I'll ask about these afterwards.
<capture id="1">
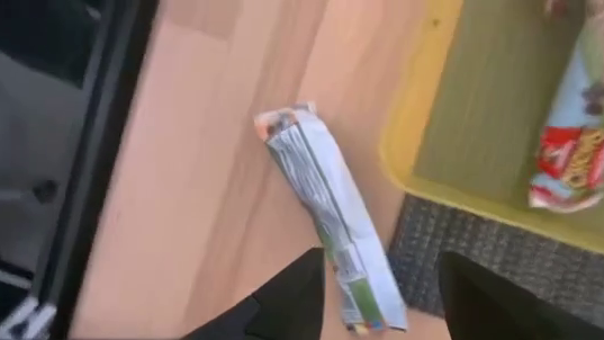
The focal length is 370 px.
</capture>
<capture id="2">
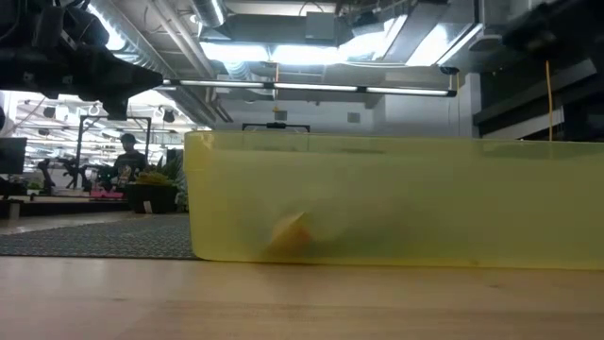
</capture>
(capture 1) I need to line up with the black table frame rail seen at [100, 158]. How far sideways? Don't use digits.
left seventeen centimetres

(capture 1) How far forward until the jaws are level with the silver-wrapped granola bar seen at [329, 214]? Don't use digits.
nine centimetres

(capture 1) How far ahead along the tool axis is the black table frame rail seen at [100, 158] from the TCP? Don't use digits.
twelve centimetres

